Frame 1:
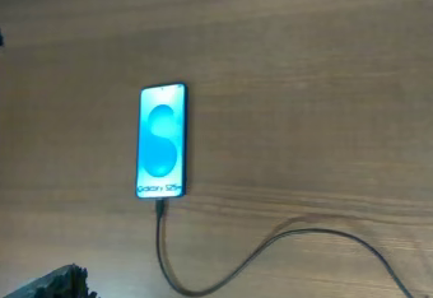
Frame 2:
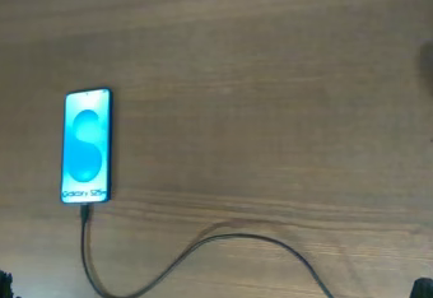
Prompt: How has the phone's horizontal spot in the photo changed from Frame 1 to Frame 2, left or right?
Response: left

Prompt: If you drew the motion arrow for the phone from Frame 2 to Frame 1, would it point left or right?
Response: right

